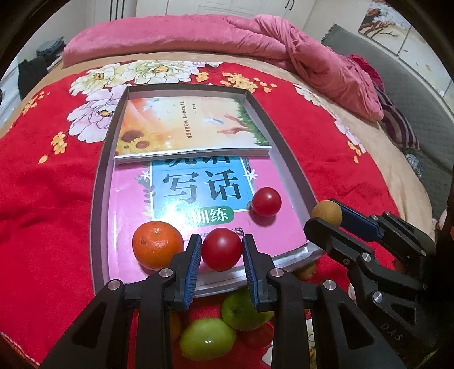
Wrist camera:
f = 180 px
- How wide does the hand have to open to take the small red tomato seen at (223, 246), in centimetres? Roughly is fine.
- about 3 cm
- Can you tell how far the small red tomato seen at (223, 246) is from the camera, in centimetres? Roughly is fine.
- about 11 cm
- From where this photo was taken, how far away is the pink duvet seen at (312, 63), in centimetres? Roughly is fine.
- about 43 cm
